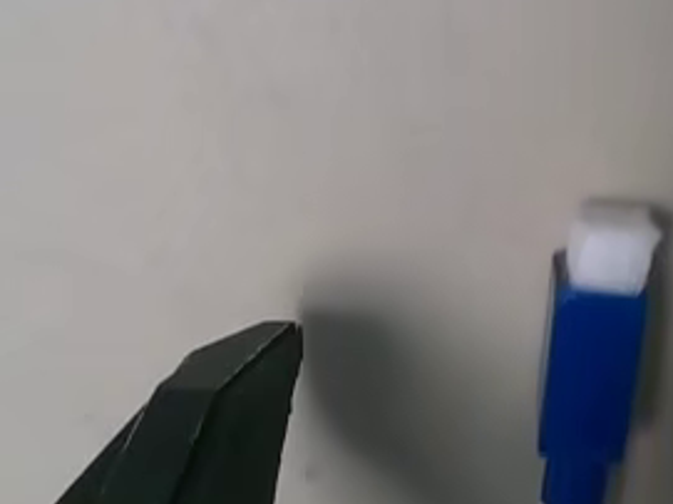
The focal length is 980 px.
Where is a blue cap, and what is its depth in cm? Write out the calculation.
Position in the image: (597, 328)
Edges: (544, 384), (633, 393)
Apparent size = sqrt((633 - 544)^2 + (393 - 384)^2) = 89 px
True size ≈ 1.1 cm
Distance = focal length * true size / apparent size = 980 * 1.1 / 89 = 12.1 cm
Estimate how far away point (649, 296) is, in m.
0.124
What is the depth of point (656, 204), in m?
0.120
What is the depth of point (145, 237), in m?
0.126
